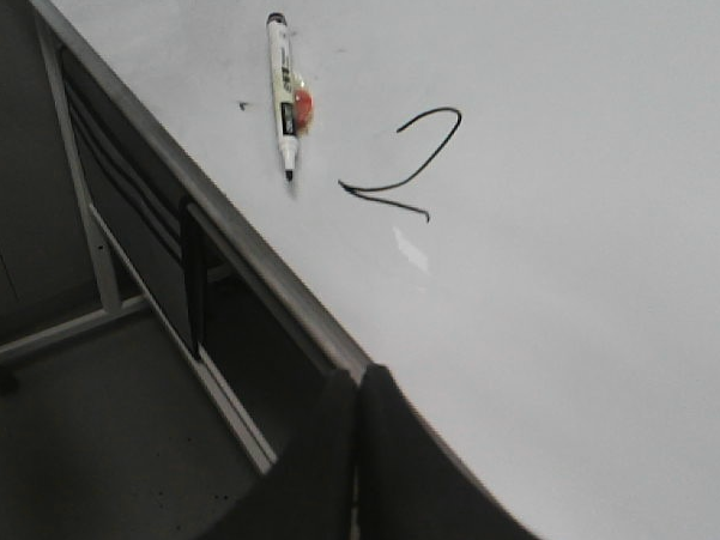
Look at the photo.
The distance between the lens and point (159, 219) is 71.7 cm.
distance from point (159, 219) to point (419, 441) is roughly 68.5 cm
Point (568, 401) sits 29.4 cm from the camera.
